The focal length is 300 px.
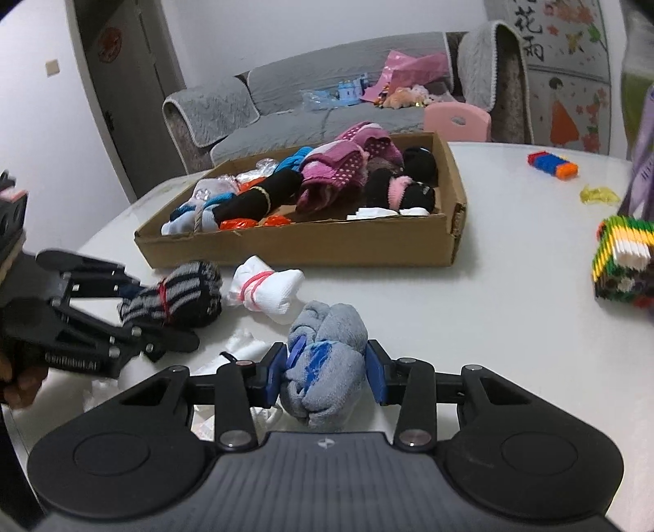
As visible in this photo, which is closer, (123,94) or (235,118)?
(235,118)

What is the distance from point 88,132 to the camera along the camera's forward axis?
3.617 ft

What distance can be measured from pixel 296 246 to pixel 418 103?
3.678ft

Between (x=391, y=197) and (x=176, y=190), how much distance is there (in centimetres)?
51.7

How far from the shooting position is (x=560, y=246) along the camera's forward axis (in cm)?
19.6

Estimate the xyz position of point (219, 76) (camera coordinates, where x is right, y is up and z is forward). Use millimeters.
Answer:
(-717, 1367, 1628)

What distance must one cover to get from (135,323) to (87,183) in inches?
62.30

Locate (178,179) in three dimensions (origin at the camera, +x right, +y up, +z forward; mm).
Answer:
(-362, 245, 661)

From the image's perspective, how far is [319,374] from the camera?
0.373ft

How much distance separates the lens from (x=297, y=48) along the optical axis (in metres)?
1.41

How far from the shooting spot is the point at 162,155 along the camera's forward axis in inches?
78.62

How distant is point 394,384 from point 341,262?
0.466 feet

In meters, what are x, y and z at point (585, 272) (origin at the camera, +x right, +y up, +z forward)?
(0.198, 0.005, 0.168)

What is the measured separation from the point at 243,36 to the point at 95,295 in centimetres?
199.0

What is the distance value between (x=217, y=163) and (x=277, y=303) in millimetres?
1331

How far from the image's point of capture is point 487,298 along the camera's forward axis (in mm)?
180

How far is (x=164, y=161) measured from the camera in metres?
2.03

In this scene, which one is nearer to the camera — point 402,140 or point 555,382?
point 555,382

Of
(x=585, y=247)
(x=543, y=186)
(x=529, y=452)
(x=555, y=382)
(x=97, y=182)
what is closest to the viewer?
(x=529, y=452)

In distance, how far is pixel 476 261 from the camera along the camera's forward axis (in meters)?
0.21

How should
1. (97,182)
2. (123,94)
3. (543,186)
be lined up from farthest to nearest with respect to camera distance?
(123,94)
(97,182)
(543,186)

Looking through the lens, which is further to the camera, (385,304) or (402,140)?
(402,140)

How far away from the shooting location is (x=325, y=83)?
1.40 m
